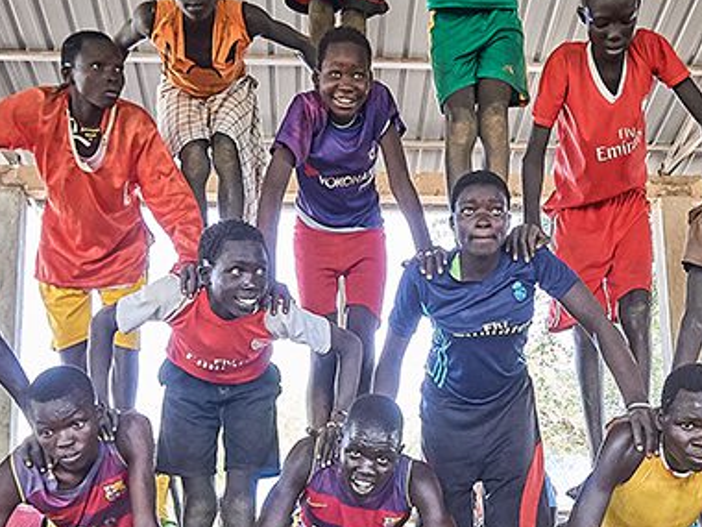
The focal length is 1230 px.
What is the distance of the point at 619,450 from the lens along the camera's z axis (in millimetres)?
3992

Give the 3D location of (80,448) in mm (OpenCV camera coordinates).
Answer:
(-857, 590, 4053)

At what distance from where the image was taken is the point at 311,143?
5126 mm

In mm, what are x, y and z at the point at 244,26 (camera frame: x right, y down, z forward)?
(-468, -1069, 5581)

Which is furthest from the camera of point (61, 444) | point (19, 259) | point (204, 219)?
point (19, 259)

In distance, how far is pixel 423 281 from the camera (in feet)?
14.8

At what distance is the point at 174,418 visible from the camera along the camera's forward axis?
493 centimetres

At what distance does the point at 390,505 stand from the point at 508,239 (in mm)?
1018

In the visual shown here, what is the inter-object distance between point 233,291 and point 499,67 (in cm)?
168

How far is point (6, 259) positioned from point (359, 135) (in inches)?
306

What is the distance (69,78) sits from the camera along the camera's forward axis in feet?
17.0

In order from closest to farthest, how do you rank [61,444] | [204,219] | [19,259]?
[61,444], [204,219], [19,259]

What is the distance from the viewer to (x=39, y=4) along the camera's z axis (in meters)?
10.6

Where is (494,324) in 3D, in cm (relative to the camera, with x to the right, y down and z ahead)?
(52, 22, 441)

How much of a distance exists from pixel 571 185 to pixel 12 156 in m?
7.65

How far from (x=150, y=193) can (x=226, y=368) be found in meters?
0.79

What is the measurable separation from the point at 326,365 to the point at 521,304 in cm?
99

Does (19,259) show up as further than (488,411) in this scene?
Yes

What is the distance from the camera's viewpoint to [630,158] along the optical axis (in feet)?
17.1

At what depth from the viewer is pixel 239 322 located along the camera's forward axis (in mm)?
4725

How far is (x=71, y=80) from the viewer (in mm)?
5167
